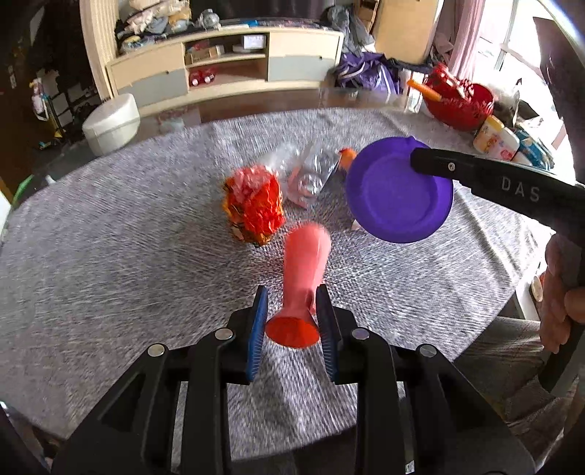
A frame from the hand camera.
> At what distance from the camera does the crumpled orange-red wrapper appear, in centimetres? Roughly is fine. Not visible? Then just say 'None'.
17
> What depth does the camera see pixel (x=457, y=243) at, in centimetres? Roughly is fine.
22
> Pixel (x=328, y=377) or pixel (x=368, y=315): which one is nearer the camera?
pixel (x=328, y=377)
